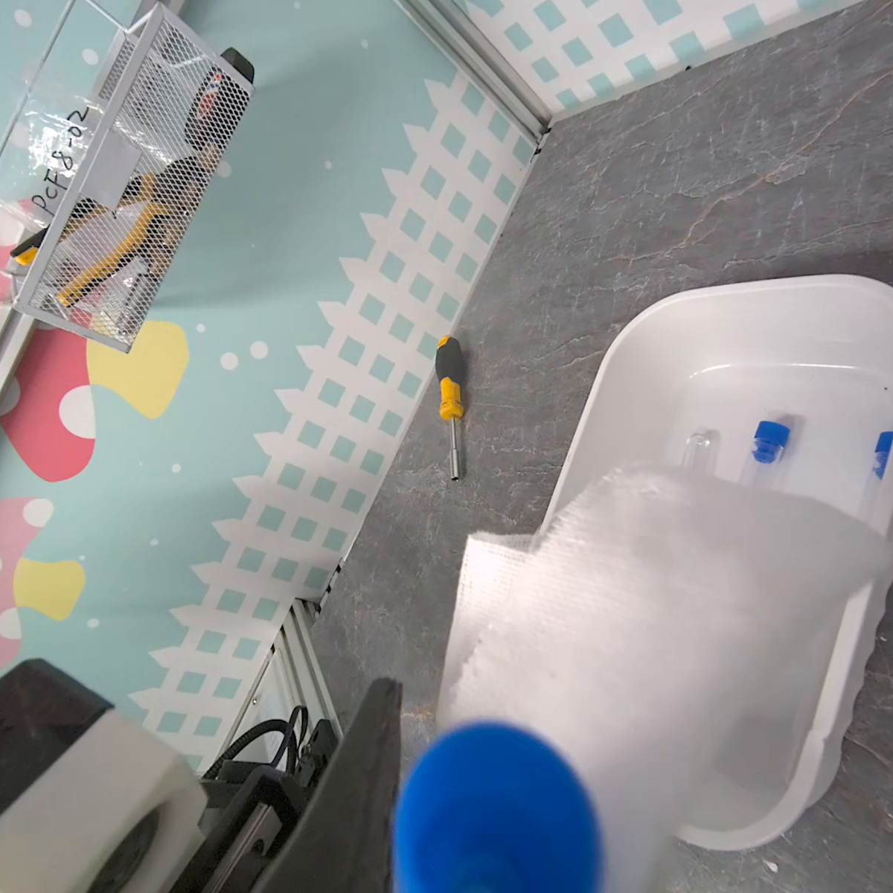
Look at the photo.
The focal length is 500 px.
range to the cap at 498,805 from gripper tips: 2.9 cm
